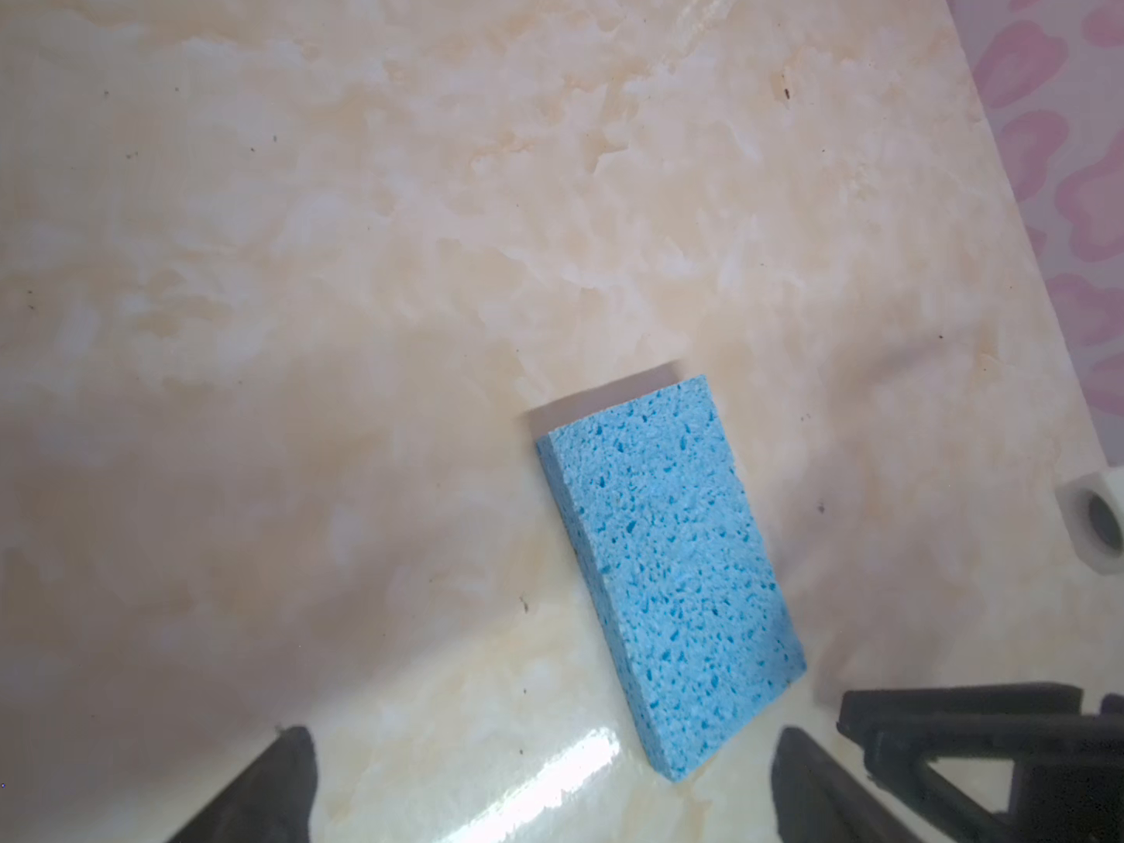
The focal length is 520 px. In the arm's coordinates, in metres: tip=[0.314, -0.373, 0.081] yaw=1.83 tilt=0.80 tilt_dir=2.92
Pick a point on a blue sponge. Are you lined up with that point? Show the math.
Blue sponge: pixel (639, 468)
Where the gripper would land if lowered straight down: (432, 689)
Offset right in the picture ≈ 0.069 m
Offset up in the picture ≈ 0.068 m
Picture right, in the arm's axes = (cos(yaw), sin(yaw)) = (cos(1.83), sin(1.83)) = (-0.256, 0.967)
Picture up, in the arm's axes = (-sin(yaw), cos(yaw)) = (-0.967, -0.256)
Move = offset right · picture right + offset up · picture up = 0.069 · (-0.256, 0.967) + 0.068 · (-0.967, -0.256) = (-0.083, 0.049) m
Target = tip + move = (0.314, -0.373) + (-0.083, 0.049) = (0.231, -0.324) m
Distance to move = √((-0.083)² + 0.049²) = 0.096 m
Lined up (within 0.02 m)? 0.096 ≥ 0.02, so no
